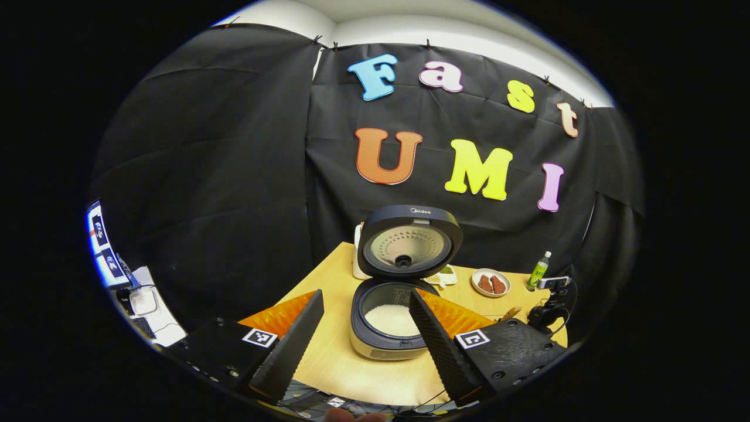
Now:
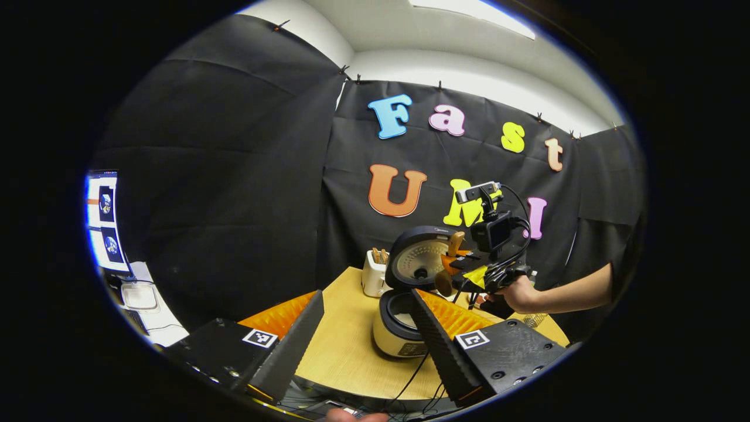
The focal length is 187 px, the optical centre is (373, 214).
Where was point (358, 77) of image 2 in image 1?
[335, 44]
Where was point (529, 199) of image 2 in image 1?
[544, 165]
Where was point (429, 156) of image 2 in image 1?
[423, 115]
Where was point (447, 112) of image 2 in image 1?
[440, 69]
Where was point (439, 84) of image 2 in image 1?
[427, 42]
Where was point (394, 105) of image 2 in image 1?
[377, 66]
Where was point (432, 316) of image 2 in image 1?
on the gripper
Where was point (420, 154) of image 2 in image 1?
[413, 113]
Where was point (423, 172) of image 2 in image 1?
[418, 133]
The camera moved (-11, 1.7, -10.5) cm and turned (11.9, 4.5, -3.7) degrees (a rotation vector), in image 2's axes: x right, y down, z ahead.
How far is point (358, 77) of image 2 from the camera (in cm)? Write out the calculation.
In image 1: (335, 44)
Lens distortion: too large to triangulate
Depth ~ 92.7 cm
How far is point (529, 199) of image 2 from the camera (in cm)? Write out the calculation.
In image 1: (544, 165)
Lens distortion: too large to triangulate
Depth ~ 85.5 cm
